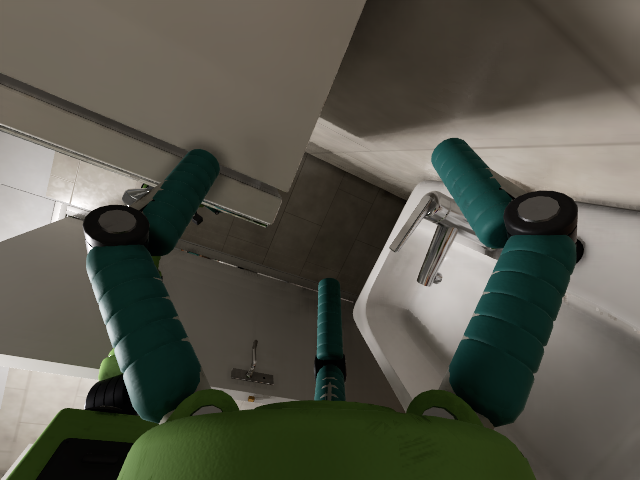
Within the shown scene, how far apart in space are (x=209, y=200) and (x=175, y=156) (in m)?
0.025

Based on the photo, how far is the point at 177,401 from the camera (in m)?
0.053

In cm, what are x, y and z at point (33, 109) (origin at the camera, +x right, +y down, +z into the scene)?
(-11.9, -5.4, 10.9)

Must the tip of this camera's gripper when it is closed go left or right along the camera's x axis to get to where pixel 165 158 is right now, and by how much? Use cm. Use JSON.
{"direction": "left", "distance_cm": 7.6}

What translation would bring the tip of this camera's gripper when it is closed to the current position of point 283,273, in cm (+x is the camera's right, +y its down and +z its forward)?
(-23.5, 22.7, 154.6)

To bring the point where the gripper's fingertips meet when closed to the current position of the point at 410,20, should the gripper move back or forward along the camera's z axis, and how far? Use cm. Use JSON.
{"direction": "forward", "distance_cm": 4.2}

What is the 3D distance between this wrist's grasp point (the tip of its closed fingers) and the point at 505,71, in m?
0.166

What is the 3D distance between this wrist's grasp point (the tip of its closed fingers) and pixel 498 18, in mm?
142

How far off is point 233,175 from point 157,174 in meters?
0.036

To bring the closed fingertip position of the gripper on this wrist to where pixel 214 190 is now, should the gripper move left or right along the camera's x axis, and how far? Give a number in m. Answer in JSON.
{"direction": "left", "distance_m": 0.056}

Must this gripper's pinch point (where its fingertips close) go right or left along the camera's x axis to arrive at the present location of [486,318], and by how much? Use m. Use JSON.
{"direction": "right", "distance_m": 0.033}

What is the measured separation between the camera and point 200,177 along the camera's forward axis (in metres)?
0.096

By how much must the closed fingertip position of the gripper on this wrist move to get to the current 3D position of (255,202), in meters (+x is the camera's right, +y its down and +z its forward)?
(-0.037, -0.006, 0.010)

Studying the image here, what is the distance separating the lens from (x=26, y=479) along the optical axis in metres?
0.379

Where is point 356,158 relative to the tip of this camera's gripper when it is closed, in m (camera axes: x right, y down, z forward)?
(0.118, -0.256, 0.742)

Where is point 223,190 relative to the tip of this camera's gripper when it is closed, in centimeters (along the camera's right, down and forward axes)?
(-5.2, -1.1, 0.5)

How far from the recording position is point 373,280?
73.8cm

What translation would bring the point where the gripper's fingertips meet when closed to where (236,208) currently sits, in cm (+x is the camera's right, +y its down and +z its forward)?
(-4.7, -0.3, 0.9)

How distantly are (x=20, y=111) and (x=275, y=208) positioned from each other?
4.36 inches

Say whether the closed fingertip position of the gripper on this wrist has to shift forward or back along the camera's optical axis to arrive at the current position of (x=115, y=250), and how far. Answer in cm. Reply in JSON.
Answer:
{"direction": "back", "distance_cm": 6.5}
